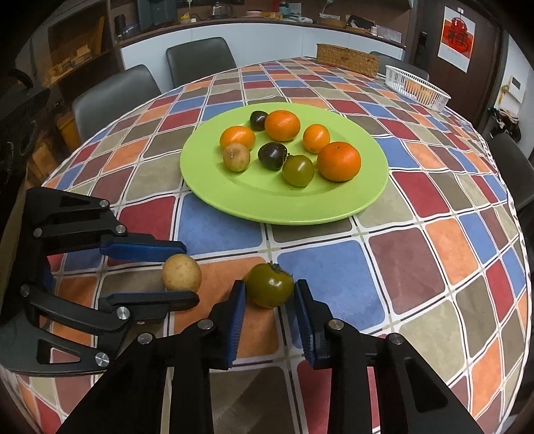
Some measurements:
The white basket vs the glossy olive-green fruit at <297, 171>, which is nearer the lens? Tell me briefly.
I'd say the glossy olive-green fruit.
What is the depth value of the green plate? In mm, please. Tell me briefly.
164 millimeters.
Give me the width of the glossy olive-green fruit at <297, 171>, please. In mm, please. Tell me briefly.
Around 27 millimeters, I'd say.
